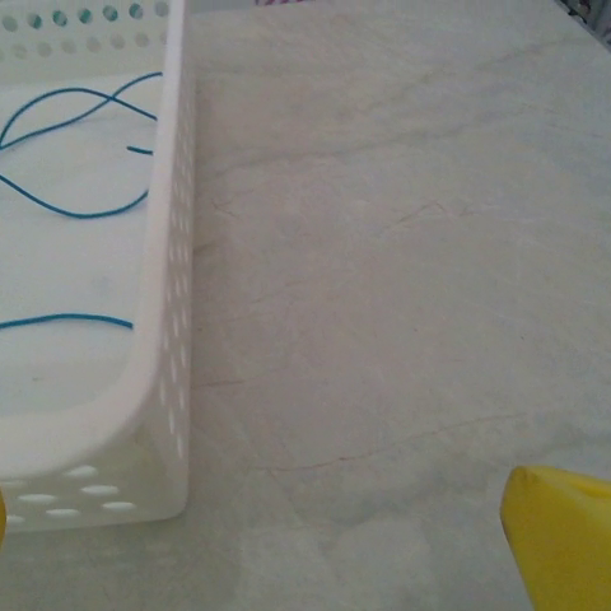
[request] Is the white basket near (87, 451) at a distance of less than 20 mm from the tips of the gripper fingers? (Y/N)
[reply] N
